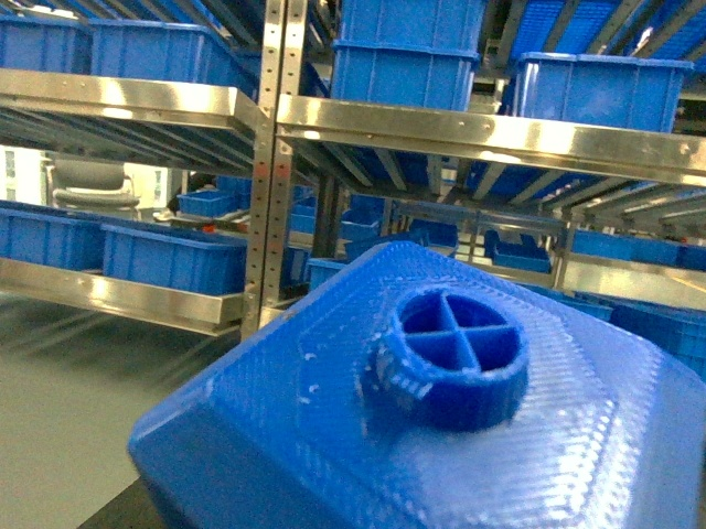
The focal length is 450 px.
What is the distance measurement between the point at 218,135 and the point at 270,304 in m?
0.547

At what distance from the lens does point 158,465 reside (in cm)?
7.0

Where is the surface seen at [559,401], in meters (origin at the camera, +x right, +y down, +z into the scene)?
(0.033, 0.022, 0.076)

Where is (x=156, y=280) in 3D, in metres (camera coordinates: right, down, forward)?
(-0.596, 0.019, 1.275)

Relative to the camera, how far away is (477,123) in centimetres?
101.6

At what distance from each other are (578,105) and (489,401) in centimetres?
115.1

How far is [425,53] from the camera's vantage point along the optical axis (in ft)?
3.531

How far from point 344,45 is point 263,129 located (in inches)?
12.79

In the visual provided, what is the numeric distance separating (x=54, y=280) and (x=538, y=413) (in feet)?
5.118

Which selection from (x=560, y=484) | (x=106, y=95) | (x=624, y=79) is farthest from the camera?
(x=106, y=95)

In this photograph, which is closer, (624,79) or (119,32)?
(624,79)

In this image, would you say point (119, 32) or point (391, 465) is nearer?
point (391, 465)

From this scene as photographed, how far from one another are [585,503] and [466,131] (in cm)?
104.6

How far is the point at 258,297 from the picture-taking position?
133.9 centimetres

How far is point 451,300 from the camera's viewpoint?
0.300ft

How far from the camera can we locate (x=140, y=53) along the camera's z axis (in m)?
1.199

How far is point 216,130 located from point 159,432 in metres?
1.379

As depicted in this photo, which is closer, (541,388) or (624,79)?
(541,388)

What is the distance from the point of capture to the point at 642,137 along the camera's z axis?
95.3cm

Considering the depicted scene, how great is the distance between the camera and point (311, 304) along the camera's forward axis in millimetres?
96

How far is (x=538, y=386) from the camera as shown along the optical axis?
0.079 m

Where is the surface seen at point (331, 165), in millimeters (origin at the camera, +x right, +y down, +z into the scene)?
(-113, -374, 1543)

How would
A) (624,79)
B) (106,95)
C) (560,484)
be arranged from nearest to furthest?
(560,484) → (624,79) → (106,95)
